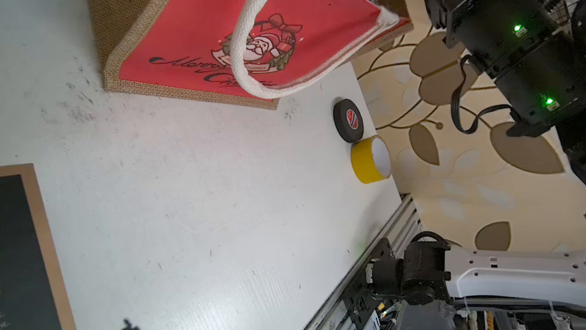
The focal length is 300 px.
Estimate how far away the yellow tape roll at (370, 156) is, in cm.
65.4
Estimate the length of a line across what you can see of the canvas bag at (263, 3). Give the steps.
True size ≈ 29.2 cm
Edge pixels: (88, 3), (371, 3)
Size in pixels = 371 - 88 = 283 px
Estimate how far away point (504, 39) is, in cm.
26.2
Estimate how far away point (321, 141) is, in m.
0.579
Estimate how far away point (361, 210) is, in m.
0.624
